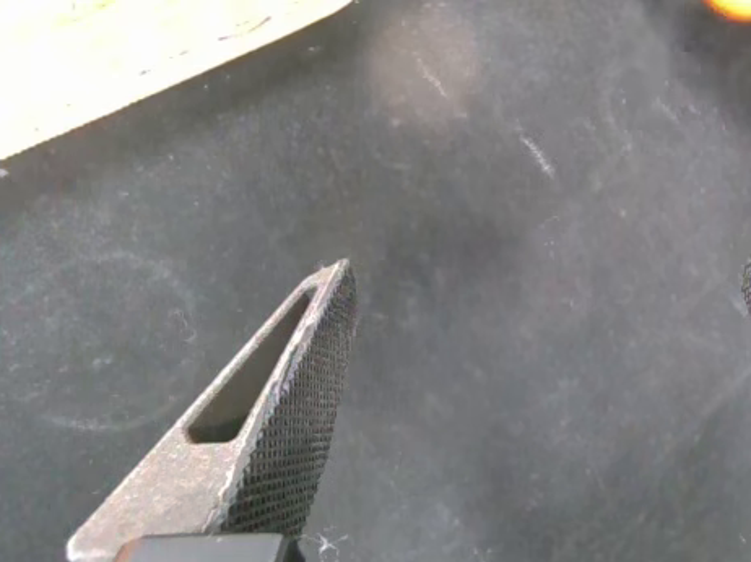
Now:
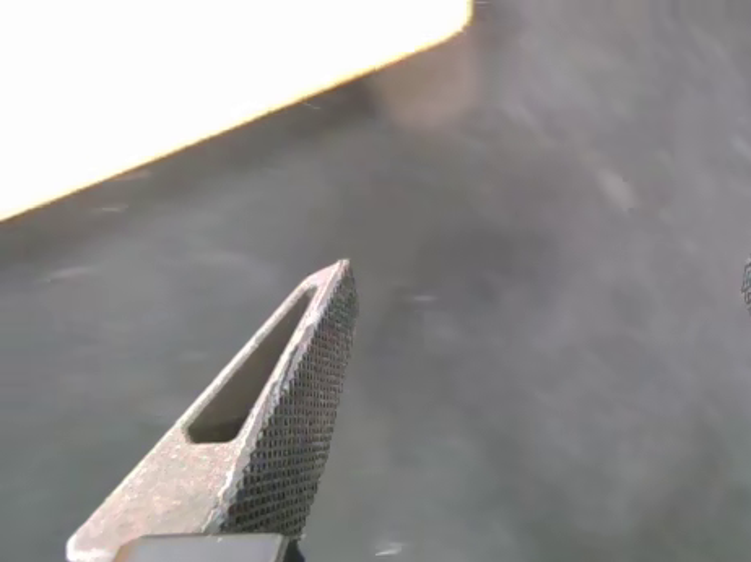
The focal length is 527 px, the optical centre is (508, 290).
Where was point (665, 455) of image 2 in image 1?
[602, 420]
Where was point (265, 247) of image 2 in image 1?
[161, 241]
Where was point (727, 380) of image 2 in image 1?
[659, 340]
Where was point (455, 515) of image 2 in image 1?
[391, 501]
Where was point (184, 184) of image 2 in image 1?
[61, 178]
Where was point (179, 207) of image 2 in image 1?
[57, 203]
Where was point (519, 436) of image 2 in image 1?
[452, 414]
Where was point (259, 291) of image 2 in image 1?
[158, 288]
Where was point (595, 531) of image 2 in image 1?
[537, 502]
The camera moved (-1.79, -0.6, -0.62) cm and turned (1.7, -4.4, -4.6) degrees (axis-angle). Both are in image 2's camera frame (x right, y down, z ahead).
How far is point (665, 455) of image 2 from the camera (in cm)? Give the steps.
In image 1: (602, 420)
Lens distortion: small
Corrected for the turn = (602, 420) rotated by (-1.7, 4.4, 4.6) degrees = (634, 448)
Shift in x = 634 - 665 = -31 px
Pixels from centre = 634 - 508 = 126 px
Depth = (focal length * move right - pixels from centre * move ahead) / shift = (527 * (-1.79) - 126 * (-0.62)) / (-31) = (-943.33 - (-78.12)) / (-31) = -865.21 / (-31) = 27.9 cm
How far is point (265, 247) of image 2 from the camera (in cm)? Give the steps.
In image 1: (161, 241)
Lens distortion: small
Corrected for the turn = (161, 241) rotated by (-1.7, 4.4, 4.6) degrees = (221, 234)
Shift in x = 221 - 265 = -44 px
Pixels from centre = 221 - 508 = -287 px
Depth = (focal length * move right - pixels from centre * move ahead) / shift = (527 * (-1.79) - (-287) * (-0.62)) / (-44) = (-943.33 - 177.94) / (-44) = -1121.27 / (-44) = 25.5 cm
